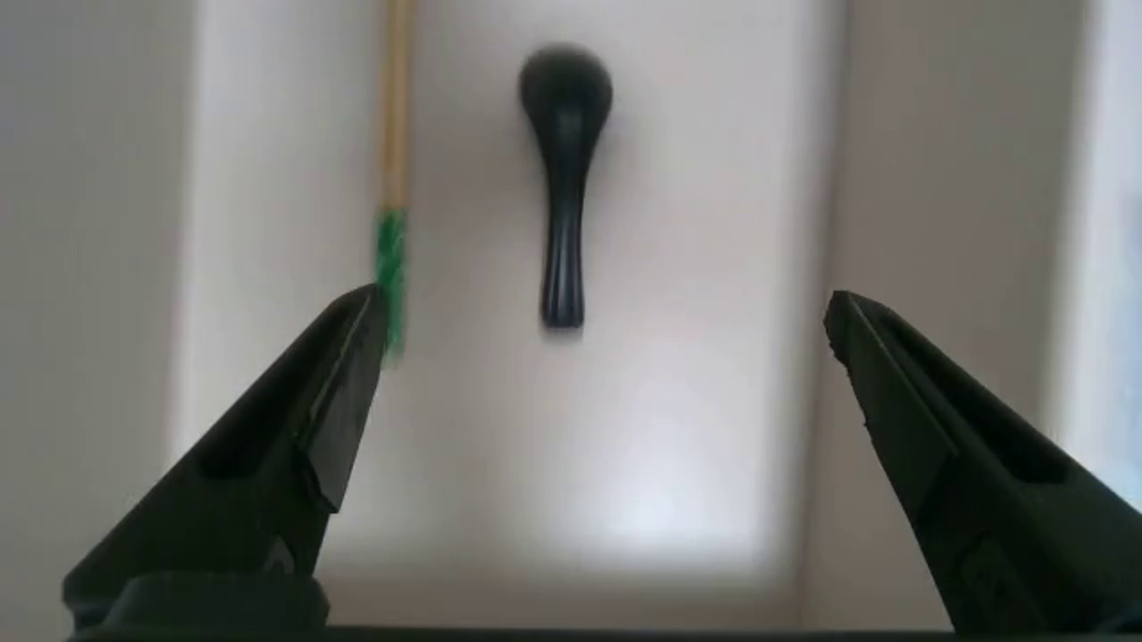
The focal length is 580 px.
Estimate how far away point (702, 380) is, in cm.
32.0
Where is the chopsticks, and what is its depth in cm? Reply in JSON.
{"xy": [393, 161], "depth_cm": 29.3}
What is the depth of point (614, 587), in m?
0.331
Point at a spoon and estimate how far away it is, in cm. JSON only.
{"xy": [564, 179], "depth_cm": 29.6}
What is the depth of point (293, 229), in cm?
29.8
